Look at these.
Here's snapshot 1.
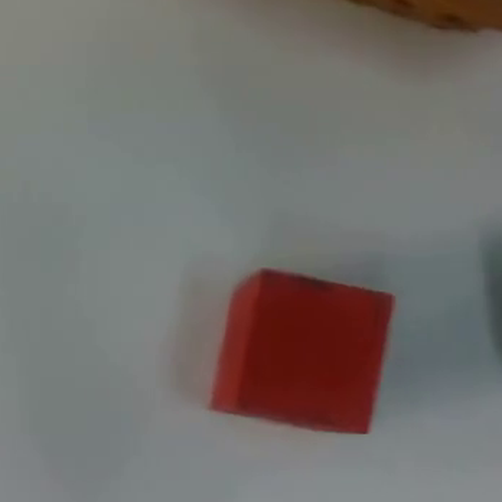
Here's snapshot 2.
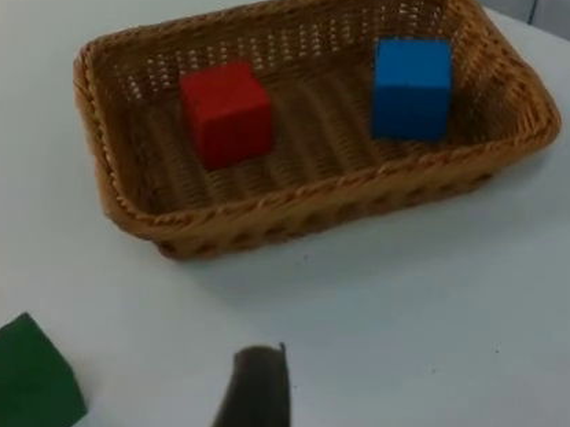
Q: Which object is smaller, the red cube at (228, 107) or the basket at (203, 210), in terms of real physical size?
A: the red cube
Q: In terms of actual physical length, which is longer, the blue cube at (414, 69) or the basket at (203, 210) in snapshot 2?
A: the basket
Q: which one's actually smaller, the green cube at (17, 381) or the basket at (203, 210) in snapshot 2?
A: the green cube
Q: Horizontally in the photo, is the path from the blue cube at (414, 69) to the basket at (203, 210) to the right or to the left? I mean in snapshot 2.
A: left
